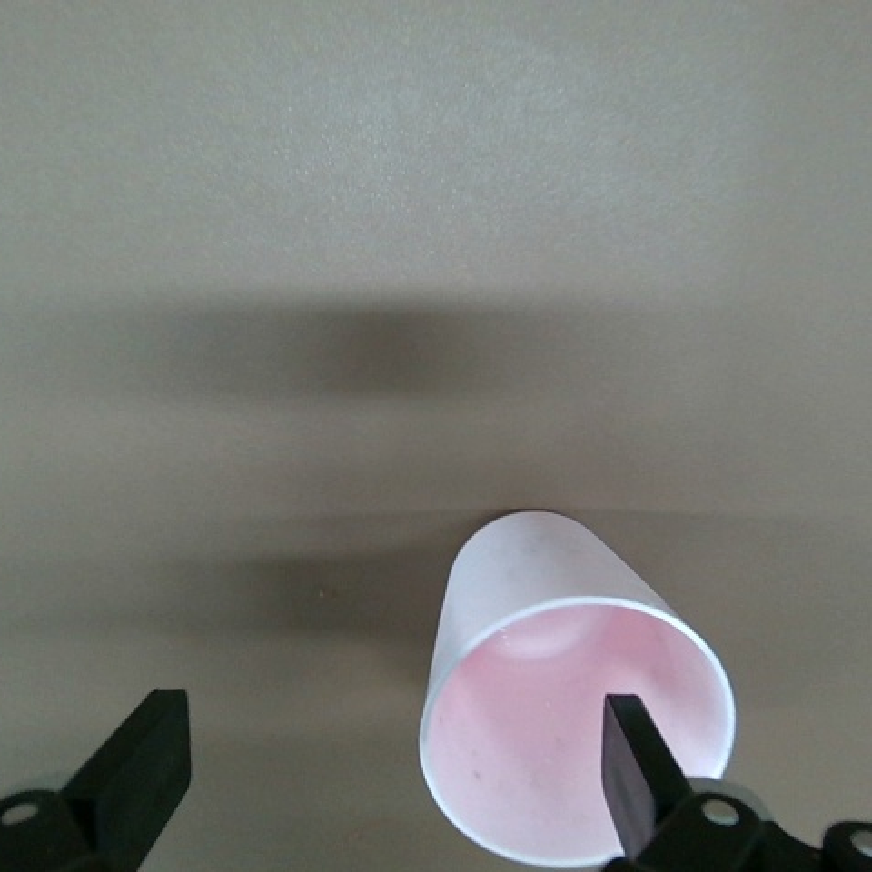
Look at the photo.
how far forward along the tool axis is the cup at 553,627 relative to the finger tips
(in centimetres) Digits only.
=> 7.8
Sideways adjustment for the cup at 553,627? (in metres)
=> 0.048 right
